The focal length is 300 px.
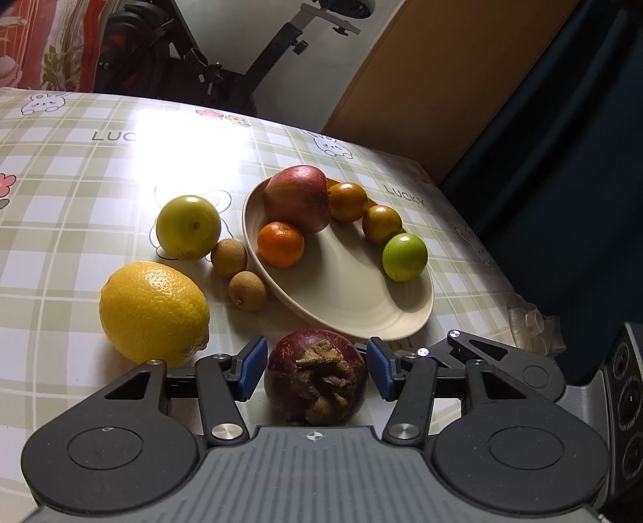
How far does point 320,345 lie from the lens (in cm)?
13.7

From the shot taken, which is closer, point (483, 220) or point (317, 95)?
point (483, 220)

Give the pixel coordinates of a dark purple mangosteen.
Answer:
(318,376)

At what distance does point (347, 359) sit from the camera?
135mm

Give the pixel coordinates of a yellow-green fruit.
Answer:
[188, 226]

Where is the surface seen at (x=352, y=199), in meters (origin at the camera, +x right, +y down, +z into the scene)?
(0.038, -0.075, 0.303)

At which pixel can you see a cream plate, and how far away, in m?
(354, 306), 0.256 m

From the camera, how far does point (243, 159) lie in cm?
32.9

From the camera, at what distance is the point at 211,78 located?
675 mm

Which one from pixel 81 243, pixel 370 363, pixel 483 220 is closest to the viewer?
pixel 370 363

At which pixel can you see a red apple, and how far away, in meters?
[297,197], 0.237 meters

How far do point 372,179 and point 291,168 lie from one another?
240 mm

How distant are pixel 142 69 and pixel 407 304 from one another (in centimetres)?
117.2

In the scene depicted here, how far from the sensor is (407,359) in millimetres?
109

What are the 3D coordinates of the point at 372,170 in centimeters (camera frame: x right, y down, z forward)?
(9.5, -17.1, 47.9)

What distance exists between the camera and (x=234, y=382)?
0.320ft

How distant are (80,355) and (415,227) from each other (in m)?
0.420

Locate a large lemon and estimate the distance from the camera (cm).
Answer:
[155,312], 12.4 cm

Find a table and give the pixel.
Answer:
(60, 193)

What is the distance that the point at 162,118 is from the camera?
31.4cm

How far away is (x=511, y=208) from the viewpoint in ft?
1.739

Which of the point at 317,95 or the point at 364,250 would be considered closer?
the point at 364,250

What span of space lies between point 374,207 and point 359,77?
42.8cm
